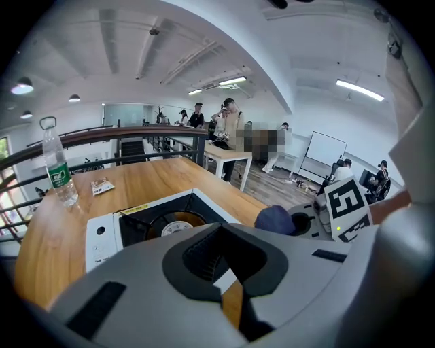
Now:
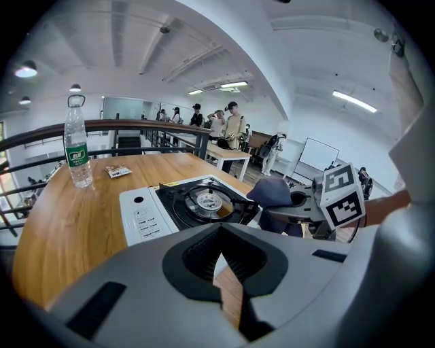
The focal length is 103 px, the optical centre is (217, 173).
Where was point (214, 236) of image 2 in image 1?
on the gripper
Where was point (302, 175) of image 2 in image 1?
[310, 170]
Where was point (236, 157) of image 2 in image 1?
[237, 157]
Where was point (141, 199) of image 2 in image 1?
[104, 229]
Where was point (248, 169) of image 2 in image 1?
[252, 168]
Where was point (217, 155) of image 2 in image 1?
[215, 157]
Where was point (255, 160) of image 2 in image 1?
[259, 157]
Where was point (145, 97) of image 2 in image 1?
[145, 101]
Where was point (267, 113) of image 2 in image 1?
[269, 108]
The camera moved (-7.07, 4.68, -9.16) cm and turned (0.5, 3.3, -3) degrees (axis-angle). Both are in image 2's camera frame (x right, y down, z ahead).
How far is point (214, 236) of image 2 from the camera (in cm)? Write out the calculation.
In image 1: it moves with the camera, so can't triangulate
Depth by eye ≈ 8.7 cm
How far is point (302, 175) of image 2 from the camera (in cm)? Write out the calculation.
In image 1: (310, 170)
Lens distortion: too large to triangulate
Depth by eye ≈ 314.0 cm
